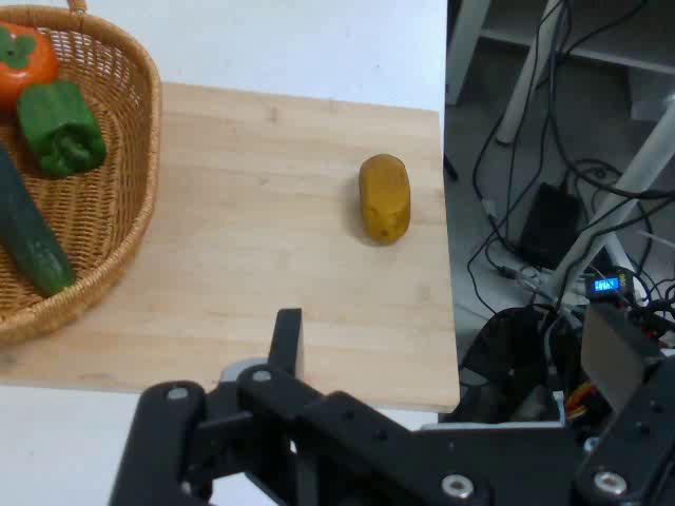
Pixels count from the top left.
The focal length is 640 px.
<question>Estimate the camera's range to point (x=107, y=343). Report lengths in inches. No need to be exact.</question>
<answer>21</answer>
<question>Point (x=420, y=353) vs point (x=492, y=373), which is nearer the lens?</question>
<answer>point (x=420, y=353)</answer>
<question>Determine whether point (x=277, y=357) is positioned farther from the camera than point (x=49, y=372).</question>
<answer>nope</answer>
<question>Find the depth of point (x=218, y=283). Report lengths in inches. No need to be exact.</question>
<answer>23</answer>
<question>What's the z-distance of point (x=131, y=388) from the camera? Report lengths in inches. No need to be exact.</question>
<answer>21</answer>
<question>Estimate the true distance between point (x=49, y=372) and point (x=218, y=283). Report lengths in inches. No need to be exact.</question>
<answer>6</answer>
